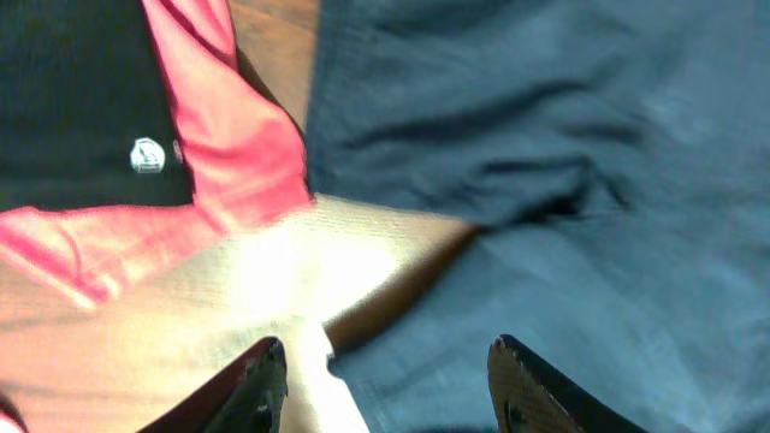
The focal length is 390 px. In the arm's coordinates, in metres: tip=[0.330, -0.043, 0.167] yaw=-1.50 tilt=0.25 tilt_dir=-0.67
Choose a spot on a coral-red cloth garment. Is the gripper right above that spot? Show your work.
Coral-red cloth garment: pixel (92, 250)
Going straight down, the gripper lands at: (342, 196)
Error right in the image ≈ -0.160 m
Error up in the image ≈ -0.030 m
Image right, in the arm's axes = (cos(yaw), sin(yaw)) = (cos(-1.50), sin(-1.50)) = (0.071, -0.997)
Image up, in the arm's axes = (-sin(yaw), cos(yaw)) = (0.997, 0.071)
Move = error right · image right + error up · image up = -0.160 · (0.071, -0.997) + (-0.030) · (0.997, 0.071) = (-0.041, 0.157) m
New position = tip + move = (0.330, -0.043) + (-0.041, 0.157) = (0.289, 0.114) m
Distance to move = √((-0.041)² + 0.157²) = 0.162 m
Lined up (within 0.02 m)? 0.162 ≥ 0.02, so no
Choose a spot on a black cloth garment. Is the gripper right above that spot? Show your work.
Black cloth garment: pixel (89, 156)
Going straight down, the gripper lands at: (342, 196)
Error right in the image ≈ -0.144 m
Error up in the image ≈ 0.031 m
Image right, in the arm's axes = (cos(yaw), sin(yaw)) = (cos(-1.50), sin(-1.50)) = (0.071, -0.997)
Image up, in the arm's axes = (-sin(yaw), cos(yaw)) = (0.997, 0.071)
Move = error right · image right + error up · image up = -0.144 · (0.071, -0.997) + 0.031 · (0.997, 0.071) = (0.021, 0.146) m
New position = tip + move = (0.330, -0.043) + (0.021, 0.146) = (0.351, 0.103) m
Distance to move = √(0.021² + 0.146²) = 0.148 m
Lined up (within 0.02 m)? 0.148 ≥ 0.02, so no
